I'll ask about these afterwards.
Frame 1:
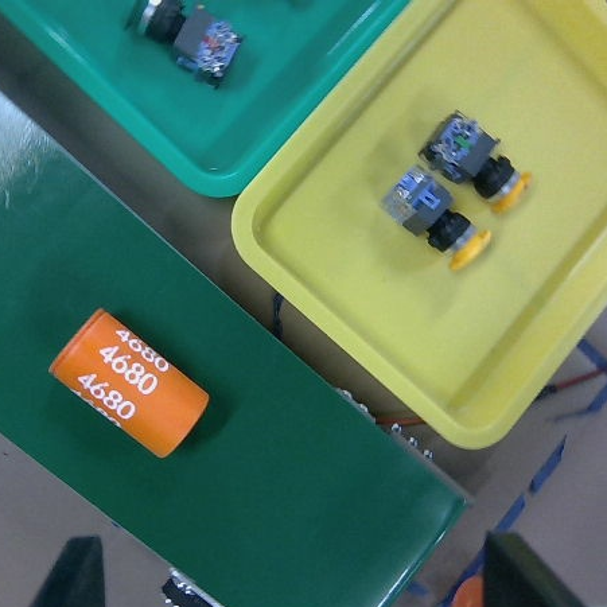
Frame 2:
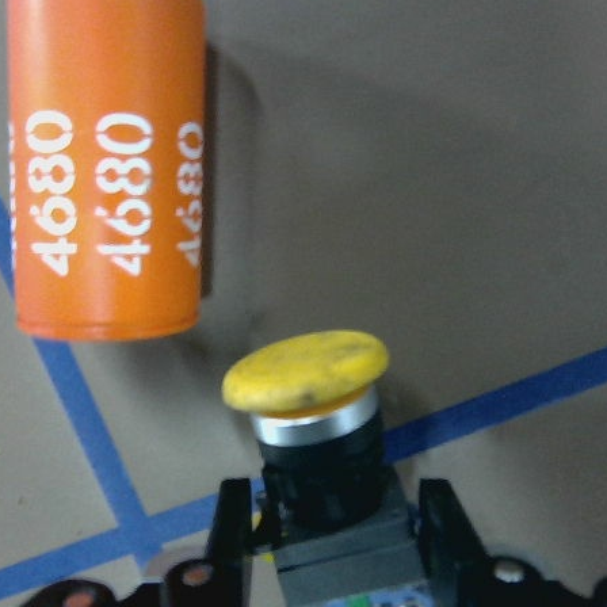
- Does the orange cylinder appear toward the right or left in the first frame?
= left
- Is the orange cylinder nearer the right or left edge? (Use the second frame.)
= left
